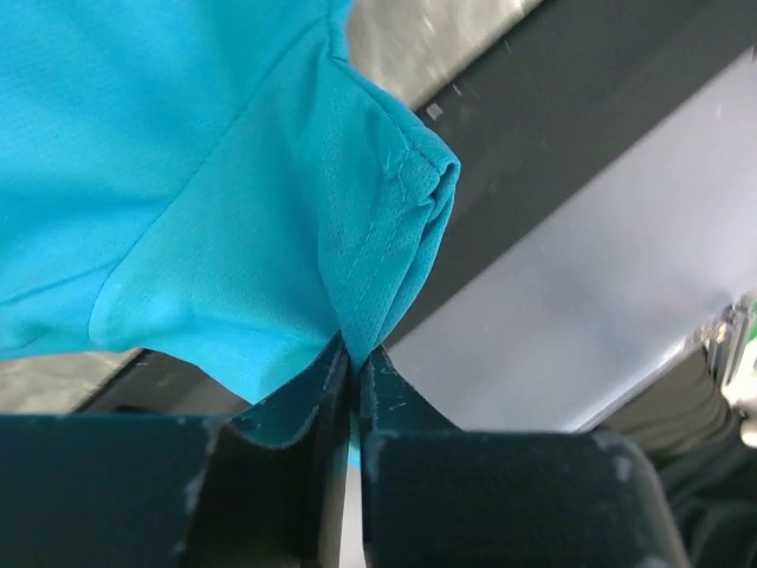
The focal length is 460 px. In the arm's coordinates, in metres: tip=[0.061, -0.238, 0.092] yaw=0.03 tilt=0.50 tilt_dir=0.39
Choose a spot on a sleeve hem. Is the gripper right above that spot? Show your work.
Sleeve hem: pixel (390, 237)
Where the gripper would land: (317, 276)
Gap right in the image ≈ 0.011 m
Gap up in the image ≈ 0.037 m
Image right, in the arm's axes = (cos(yaw), sin(yaw)) = (cos(0.03), sin(0.03)) = (1.000, 0.030)
Image up, in the arm's axes = (-sin(yaw), cos(yaw)) = (-0.030, 1.000)
Move = gap right × image right + gap up × image up = 0.011 × (1.000, 0.030) + 0.037 × (-0.030, 1.000) = (0.010, 0.037) m
New position = tip + move = (0.061, -0.238) + (0.010, 0.037) = (0.071, -0.201) m
Length of the move = √(0.010² + 0.037²) = 0.038 m
Lined up (within 0.02 m)? 0.038 ≥ 0.02, so no
